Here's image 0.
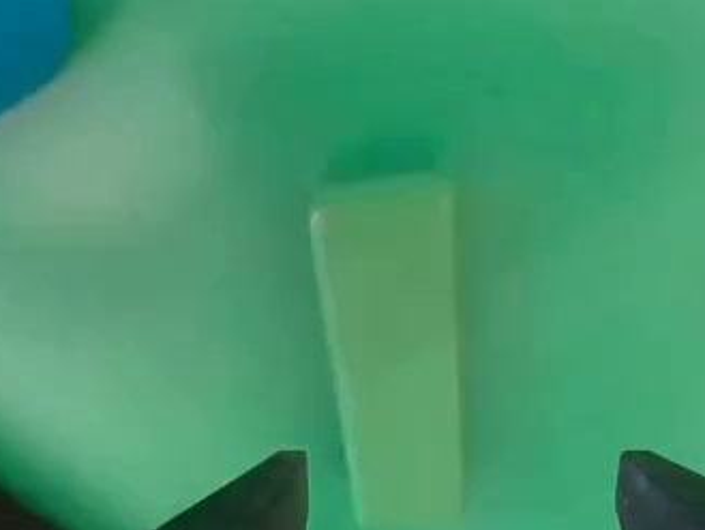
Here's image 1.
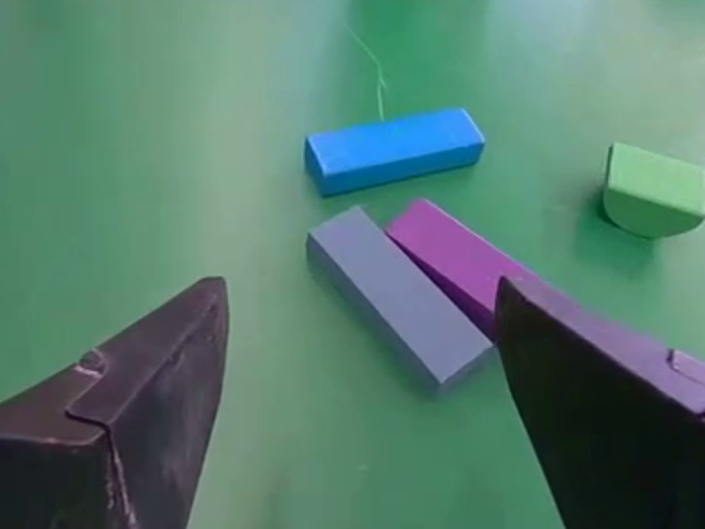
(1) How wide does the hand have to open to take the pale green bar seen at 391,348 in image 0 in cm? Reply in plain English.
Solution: Edge to edge, the pale green bar seen at 391,348 in image 0 spans 2.6 cm.
